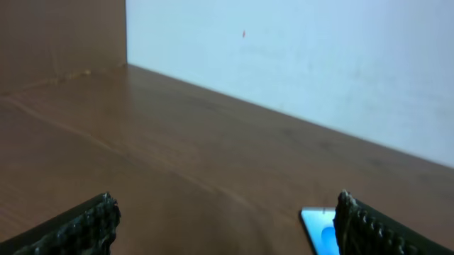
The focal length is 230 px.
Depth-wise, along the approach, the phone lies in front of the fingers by 161mm.
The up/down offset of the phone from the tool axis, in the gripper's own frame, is 180mm down.
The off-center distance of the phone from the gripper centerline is 123mm right.
